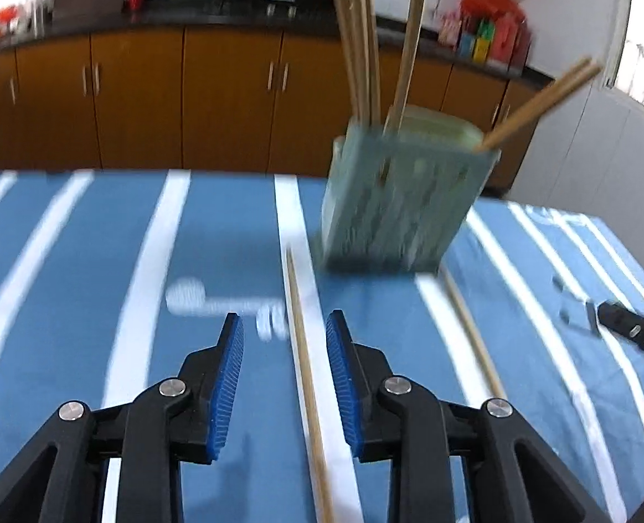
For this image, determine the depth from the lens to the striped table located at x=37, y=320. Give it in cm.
Approx. 20.0 cm.
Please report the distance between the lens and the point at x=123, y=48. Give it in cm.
Approx. 93.1 cm.
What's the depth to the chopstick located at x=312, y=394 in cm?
Approx. 22.2 cm.
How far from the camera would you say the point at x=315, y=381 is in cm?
Approx. 23.2 cm.
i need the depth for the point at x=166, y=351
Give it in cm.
Approx. 22.0 cm.
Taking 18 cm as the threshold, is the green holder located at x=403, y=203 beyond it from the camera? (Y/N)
Y.
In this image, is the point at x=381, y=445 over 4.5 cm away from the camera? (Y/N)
Y.
